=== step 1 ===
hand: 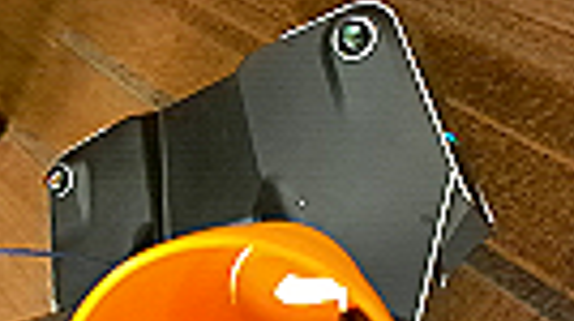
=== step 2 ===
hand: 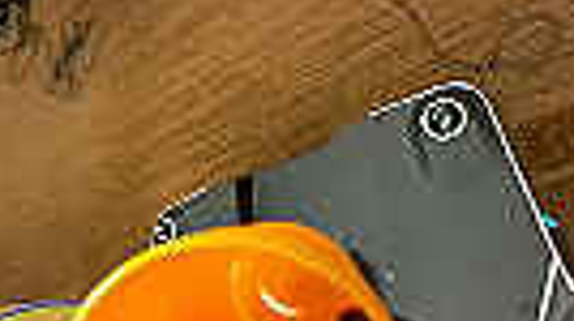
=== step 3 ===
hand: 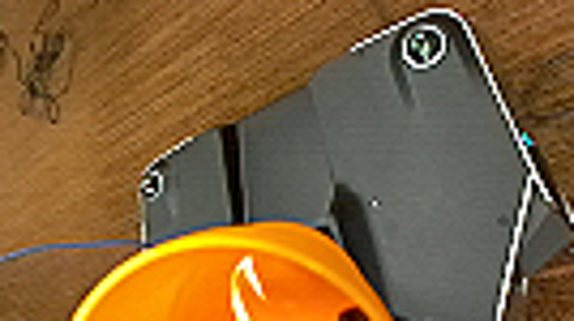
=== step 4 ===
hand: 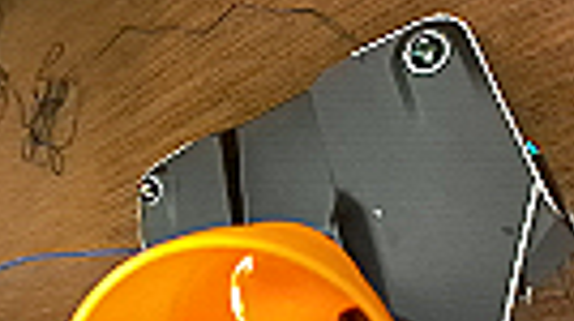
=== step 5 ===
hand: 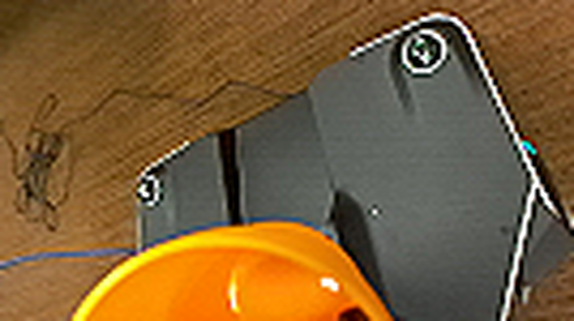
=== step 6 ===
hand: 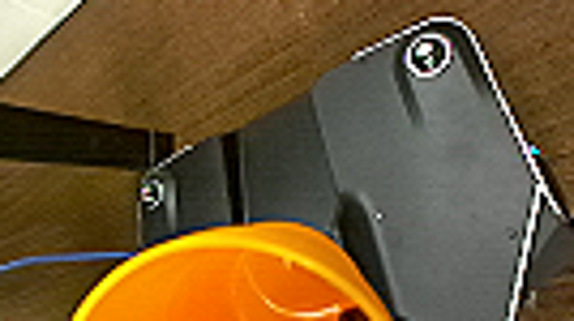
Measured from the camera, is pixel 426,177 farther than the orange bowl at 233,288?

Yes.

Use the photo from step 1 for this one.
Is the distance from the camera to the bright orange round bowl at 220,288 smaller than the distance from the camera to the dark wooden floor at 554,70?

Yes.

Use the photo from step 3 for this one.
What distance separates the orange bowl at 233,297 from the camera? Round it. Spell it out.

Sixteen centimetres.

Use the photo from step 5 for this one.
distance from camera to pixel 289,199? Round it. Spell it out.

Sixty-one centimetres.

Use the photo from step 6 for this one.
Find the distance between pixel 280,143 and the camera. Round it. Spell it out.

Sixty-six centimetres.

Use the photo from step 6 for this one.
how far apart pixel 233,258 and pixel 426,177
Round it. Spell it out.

Thirty-five centimetres.

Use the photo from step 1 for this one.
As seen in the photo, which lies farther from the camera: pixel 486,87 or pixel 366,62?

Pixel 486,87.

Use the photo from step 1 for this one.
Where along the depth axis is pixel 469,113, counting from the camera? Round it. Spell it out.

Sixty-six centimetres.

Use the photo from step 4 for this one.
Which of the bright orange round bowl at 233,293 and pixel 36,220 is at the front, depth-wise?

The bright orange round bowl at 233,293.

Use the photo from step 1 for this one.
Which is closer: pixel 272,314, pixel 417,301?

Pixel 272,314.

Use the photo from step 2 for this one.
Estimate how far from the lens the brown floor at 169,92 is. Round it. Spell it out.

One hundred thirteen centimetres.

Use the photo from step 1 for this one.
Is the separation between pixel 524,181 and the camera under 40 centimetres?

No.

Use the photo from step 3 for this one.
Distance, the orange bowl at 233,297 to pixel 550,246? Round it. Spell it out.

Forty-two centimetres.

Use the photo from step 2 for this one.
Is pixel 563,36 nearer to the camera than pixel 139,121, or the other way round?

Pixel 563,36.

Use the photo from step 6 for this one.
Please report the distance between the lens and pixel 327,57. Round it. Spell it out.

Seventy-six centimetres.

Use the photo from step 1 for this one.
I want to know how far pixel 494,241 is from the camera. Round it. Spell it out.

Sixty-three centimetres.

